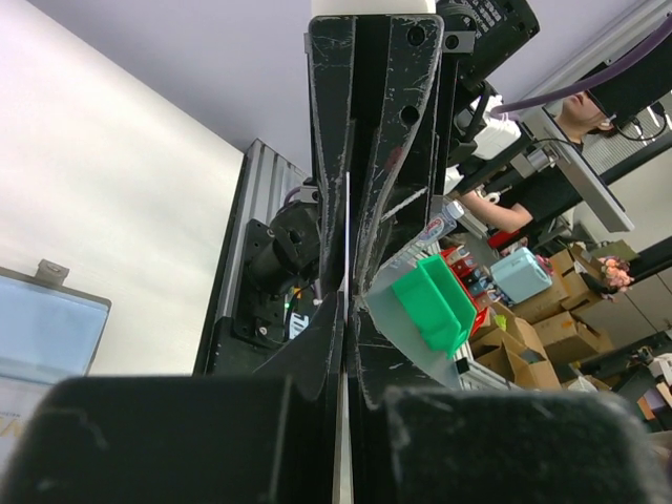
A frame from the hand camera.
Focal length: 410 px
the point at (288, 351) depth (from camera): 92 millimetres.
farthest of the point at (557, 61) and the point at (259, 322): The point at (557, 61).
straight-line distance the point at (30, 358) to the point at (557, 61): 834 millimetres.
the point at (405, 443) distance from viewpoint: 31 millimetres.
camera depth of the point at (294, 16): 607 millimetres.
the point at (193, 165) depth value: 588 millimetres.
